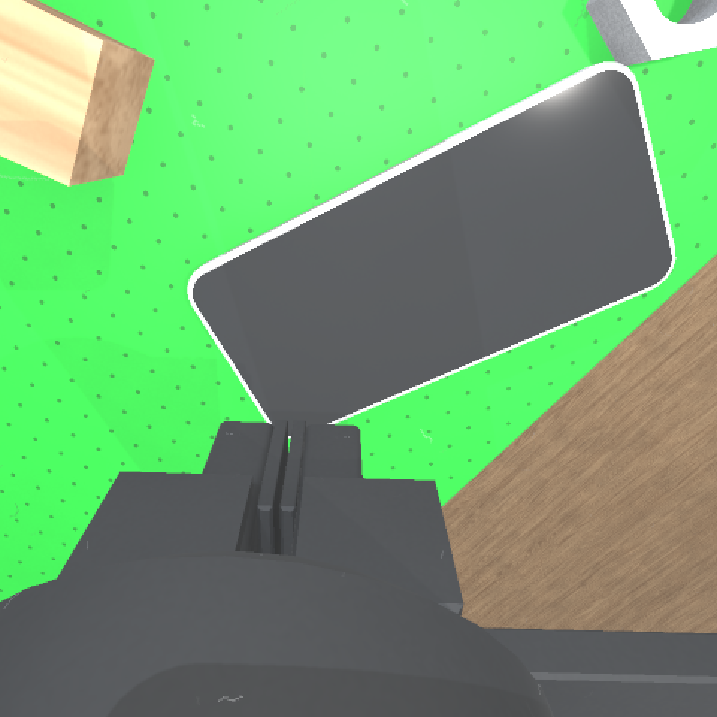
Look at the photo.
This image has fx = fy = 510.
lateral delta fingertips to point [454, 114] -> 1.7 in right
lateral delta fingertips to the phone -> 1.7 in right
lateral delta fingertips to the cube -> 2.3 in left
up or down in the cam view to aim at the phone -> up
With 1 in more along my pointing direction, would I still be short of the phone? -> yes
